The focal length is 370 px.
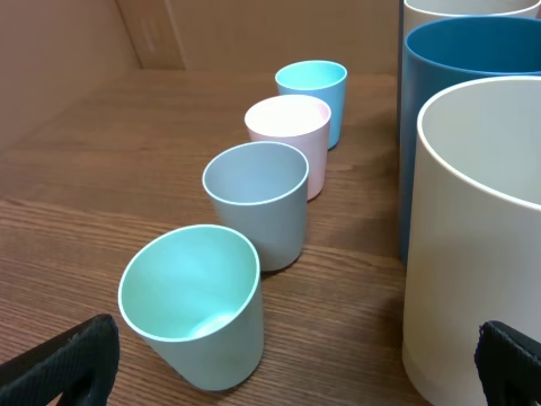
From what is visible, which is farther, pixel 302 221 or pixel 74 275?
pixel 74 275

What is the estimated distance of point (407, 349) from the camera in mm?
204

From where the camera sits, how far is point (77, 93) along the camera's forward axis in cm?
62.5

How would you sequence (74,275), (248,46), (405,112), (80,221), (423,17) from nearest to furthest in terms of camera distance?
(405,112), (423,17), (74,275), (80,221), (248,46)

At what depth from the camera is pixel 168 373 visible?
248 mm

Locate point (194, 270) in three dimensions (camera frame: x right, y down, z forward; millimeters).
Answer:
(-48, 43, 240)

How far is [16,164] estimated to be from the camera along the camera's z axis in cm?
49.9

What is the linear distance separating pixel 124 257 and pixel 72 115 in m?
0.363

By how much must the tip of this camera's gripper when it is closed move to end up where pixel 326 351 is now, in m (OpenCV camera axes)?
(0.030, 0.065, 0.146)

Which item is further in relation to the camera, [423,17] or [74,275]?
[74,275]

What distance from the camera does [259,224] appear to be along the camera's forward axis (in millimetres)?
249

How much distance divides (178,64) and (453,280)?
673 mm

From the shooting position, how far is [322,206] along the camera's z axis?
13.73 inches

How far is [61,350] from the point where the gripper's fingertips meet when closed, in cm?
5.3

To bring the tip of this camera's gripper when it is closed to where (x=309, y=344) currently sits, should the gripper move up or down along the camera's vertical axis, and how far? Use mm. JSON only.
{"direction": "down", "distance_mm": 62}

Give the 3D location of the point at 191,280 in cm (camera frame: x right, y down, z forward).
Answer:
(-5.1, 5.0, 24.3)

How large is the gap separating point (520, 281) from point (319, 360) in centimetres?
16.0

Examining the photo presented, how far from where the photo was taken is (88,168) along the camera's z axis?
46.4 centimetres

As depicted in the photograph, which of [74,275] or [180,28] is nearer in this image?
[74,275]

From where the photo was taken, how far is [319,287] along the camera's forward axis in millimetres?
281

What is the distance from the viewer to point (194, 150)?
0.463 m

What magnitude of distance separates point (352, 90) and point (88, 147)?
14.68 inches

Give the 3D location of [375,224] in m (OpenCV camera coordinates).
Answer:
(0.095, 0.020, 0.321)

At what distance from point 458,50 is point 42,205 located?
427 millimetres

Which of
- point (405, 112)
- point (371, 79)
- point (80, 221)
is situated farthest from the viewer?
point (371, 79)

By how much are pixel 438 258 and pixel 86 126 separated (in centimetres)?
55.4

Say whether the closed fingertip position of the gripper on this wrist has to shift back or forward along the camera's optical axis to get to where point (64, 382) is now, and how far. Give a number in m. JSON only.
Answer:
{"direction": "back", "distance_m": 0.017}
